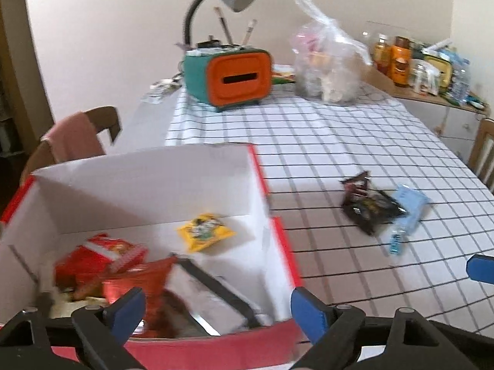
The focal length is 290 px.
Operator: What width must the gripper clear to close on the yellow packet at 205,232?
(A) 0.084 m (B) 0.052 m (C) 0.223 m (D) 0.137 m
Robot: B
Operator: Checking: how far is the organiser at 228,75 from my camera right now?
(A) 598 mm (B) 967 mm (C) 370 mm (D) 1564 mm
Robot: A
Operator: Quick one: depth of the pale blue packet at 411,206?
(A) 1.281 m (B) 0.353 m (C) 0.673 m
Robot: B
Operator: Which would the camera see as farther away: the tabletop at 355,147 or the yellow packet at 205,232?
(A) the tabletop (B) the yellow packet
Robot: A
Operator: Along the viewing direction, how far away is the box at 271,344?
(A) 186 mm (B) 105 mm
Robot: A
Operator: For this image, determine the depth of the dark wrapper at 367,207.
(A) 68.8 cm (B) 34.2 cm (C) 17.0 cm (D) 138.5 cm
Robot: B
